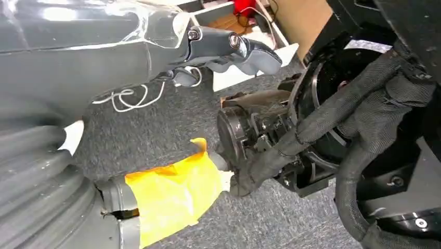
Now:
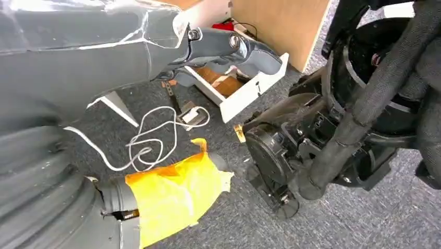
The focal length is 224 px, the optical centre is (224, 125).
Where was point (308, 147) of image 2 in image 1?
[264, 143]
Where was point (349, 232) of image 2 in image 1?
[287, 225]
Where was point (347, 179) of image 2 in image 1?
[287, 182]
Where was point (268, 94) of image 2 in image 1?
[264, 78]
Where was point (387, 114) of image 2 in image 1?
[327, 140]
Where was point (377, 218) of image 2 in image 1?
[316, 221]
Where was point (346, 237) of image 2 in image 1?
[282, 228]
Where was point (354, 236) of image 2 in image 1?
[290, 229]
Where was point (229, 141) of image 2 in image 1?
[211, 110]
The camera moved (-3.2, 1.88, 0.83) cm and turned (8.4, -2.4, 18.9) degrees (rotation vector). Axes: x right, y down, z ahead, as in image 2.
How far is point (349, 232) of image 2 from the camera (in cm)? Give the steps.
Match in image 1: (287, 225)
Lens distortion: small
Corrected for the turn = (287, 225) rotated by (-8.4, 2.4, -18.9) degrees = (340, 238)
Disparity in x = 340 - 349 = -9 px, too small to triangulate
Depth: about 79.6 cm
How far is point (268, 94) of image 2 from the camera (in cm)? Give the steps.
Match in image 1: (264, 78)
Lens distortion: small
Corrected for the turn = (264, 78) rotated by (-8.4, 2.4, -18.9) degrees = (261, 99)
Disparity in x = 261 - 268 = -7 px, too small to triangulate
Depth: about 107.7 cm
